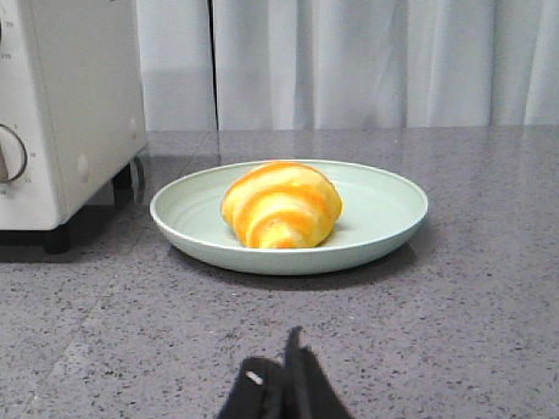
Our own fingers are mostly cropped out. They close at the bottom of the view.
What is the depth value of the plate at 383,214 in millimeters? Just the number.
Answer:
452
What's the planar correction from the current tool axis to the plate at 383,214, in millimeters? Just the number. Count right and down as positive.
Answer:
80, 72
